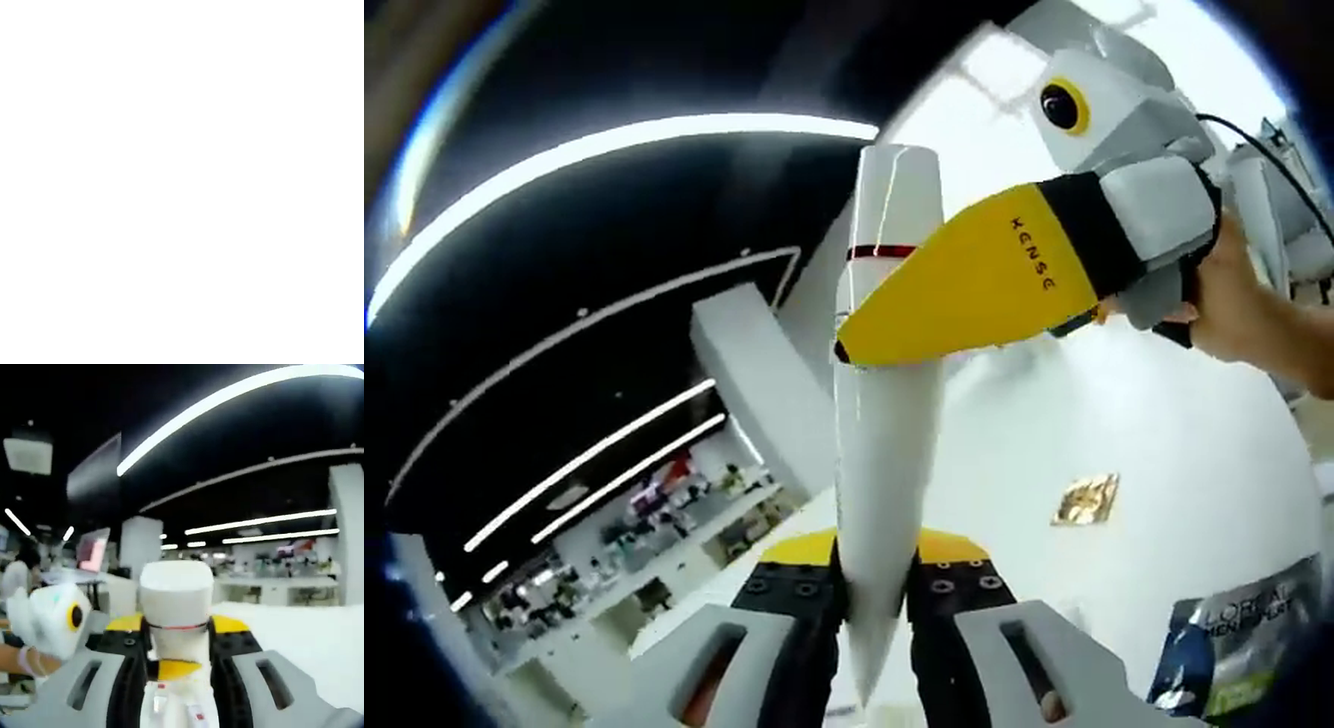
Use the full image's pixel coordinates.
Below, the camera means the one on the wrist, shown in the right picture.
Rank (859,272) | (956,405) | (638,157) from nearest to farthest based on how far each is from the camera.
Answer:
1. (859,272)
2. (956,405)
3. (638,157)

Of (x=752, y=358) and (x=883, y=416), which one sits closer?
(x=883, y=416)

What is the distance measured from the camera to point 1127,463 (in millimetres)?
233

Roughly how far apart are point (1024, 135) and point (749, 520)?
4381 millimetres

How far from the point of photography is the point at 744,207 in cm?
229.5

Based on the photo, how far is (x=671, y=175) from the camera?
1517mm

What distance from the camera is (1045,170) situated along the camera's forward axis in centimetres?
155.3

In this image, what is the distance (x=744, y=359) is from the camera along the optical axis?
2827mm

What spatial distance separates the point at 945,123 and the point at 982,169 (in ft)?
1.60

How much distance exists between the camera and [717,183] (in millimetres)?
1869

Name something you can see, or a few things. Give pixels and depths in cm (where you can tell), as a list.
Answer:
- dark printed pouch (1247, 638)
- long white tube (882, 453): 6.8 cm
- white table (1124, 440): 26.6 cm

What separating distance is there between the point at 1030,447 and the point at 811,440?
2.57 m

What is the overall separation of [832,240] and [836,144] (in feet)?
3.63

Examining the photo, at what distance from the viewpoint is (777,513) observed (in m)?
3.41

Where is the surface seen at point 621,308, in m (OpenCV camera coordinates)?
(-1.998, -0.608, 2.042)

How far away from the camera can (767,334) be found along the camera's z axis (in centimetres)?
303.5

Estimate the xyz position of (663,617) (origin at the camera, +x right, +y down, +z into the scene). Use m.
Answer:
(-0.590, 0.685, 0.610)

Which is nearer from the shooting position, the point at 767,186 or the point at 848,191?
the point at 767,186
